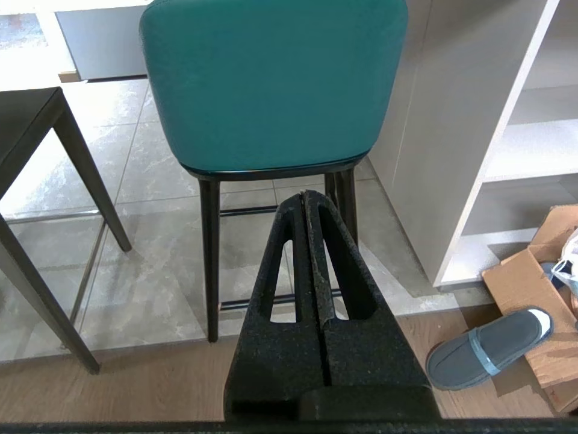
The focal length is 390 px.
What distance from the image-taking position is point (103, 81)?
2166 mm

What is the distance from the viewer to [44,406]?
0.898m

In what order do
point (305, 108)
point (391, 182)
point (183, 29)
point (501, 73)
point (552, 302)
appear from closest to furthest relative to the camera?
point (183, 29)
point (305, 108)
point (501, 73)
point (552, 302)
point (391, 182)

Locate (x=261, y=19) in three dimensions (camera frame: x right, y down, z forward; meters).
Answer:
(-0.032, -0.231, 0.454)

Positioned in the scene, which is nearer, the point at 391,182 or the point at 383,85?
the point at 383,85

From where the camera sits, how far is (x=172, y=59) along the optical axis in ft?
1.599

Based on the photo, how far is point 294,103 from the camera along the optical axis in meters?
0.557

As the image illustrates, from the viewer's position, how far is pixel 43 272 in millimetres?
1178

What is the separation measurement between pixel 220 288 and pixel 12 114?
0.668 m

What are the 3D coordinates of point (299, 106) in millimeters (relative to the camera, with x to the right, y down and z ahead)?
(15, -159, 562)

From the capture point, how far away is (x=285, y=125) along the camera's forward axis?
58.7 cm

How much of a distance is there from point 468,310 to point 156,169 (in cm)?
122.5

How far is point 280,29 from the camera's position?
46.6 cm

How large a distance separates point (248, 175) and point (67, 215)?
0.992 m

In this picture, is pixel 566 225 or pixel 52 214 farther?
pixel 52 214

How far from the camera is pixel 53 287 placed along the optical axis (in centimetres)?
113.7

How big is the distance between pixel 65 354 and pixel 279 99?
89.3cm

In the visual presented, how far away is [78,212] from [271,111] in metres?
1.101

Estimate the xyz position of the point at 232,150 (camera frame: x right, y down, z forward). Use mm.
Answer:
(-91, -105, 614)

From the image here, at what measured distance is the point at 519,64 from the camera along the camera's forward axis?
0.625 meters

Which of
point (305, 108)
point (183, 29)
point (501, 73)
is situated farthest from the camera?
point (501, 73)

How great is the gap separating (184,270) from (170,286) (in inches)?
2.71

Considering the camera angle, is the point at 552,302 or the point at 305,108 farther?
the point at 552,302
